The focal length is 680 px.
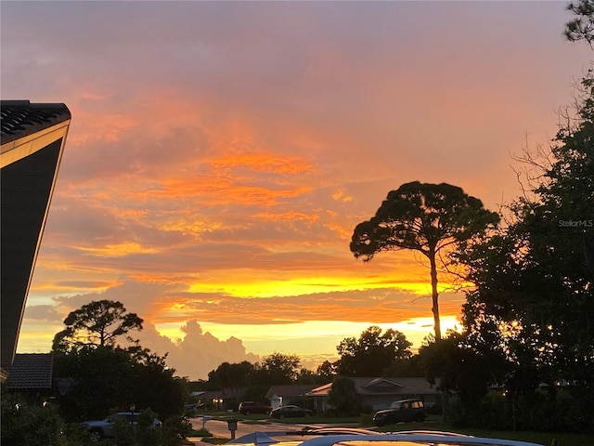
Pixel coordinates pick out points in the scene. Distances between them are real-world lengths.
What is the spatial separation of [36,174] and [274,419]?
5988 cm

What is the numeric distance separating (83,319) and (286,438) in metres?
66.5

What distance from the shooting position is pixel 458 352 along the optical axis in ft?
106

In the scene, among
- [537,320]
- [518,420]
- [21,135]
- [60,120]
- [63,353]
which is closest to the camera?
[21,135]

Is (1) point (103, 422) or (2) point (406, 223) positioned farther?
(2) point (406, 223)

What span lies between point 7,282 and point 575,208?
57.6 feet

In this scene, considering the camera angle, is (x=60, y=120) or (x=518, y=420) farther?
(x=518, y=420)

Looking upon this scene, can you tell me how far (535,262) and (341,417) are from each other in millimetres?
41948

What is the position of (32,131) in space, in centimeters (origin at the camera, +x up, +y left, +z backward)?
(77, 223, -568)

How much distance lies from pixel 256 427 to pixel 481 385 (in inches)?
721

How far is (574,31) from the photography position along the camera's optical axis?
63.7ft

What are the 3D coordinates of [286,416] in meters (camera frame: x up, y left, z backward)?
(-19.06, 1.05, -66.62)

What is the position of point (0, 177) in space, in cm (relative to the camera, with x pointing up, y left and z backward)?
(46, 297, -678)

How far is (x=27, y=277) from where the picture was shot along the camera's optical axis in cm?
933

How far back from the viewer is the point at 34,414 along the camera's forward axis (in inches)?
389

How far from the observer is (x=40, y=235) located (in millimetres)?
8266

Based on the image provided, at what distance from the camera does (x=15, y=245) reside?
8.42 m

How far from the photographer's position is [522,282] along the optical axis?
2512 cm

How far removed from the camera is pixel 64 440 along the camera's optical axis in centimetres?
1095

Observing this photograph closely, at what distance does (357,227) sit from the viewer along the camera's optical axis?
4491cm

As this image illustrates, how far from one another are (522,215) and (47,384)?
21.2 metres

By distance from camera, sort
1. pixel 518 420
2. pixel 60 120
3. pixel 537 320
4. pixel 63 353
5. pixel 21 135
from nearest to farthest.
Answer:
pixel 21 135
pixel 60 120
pixel 537 320
pixel 518 420
pixel 63 353
